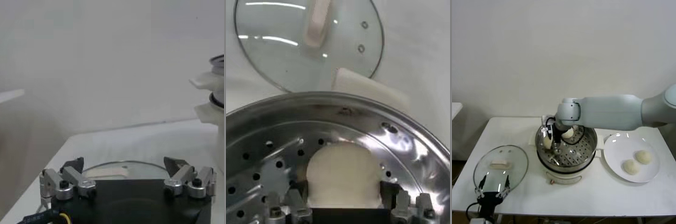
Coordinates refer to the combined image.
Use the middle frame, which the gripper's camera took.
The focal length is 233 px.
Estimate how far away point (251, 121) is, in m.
0.23
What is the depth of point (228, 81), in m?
0.38
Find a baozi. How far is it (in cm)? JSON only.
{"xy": [342, 176], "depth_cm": 22.4}
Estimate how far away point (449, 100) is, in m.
0.49
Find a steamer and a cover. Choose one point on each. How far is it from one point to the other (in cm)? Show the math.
Steamer: at (445, 184), depth ≈ 24.1 cm
Cover: at (274, 52), depth ≈ 40.5 cm
Gap in the image plane ≈ 29.2 cm
Depth gap = 40.5 − 24.1 = 16.4 cm
Distance = √(gap in the image plane² + depth gap²) = √(29.2² + 16.4²) = 33.5 cm
